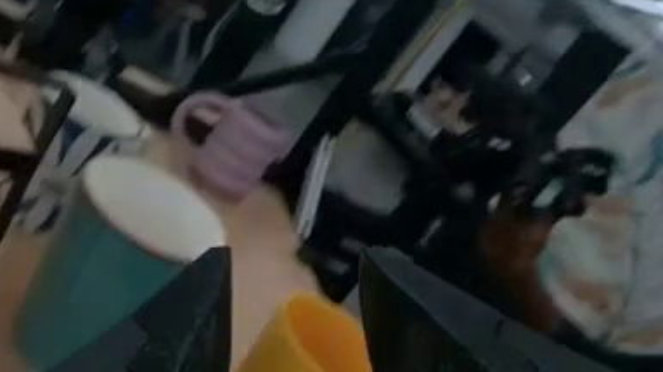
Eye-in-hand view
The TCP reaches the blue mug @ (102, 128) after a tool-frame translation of 11.4 centimetres left, 4.7 centimetres down and 28.1 centimetres forward.
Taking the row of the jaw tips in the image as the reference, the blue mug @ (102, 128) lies above it.
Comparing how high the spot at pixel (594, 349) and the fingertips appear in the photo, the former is lower.
